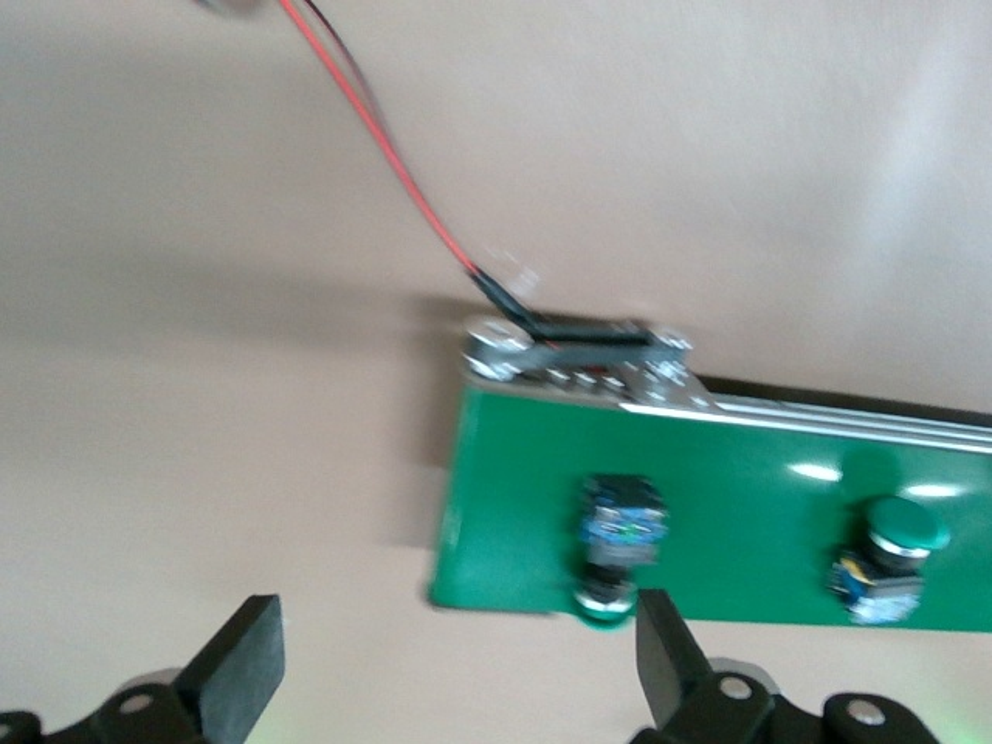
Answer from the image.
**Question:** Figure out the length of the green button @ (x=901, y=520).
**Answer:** Estimated 0.047 metres.

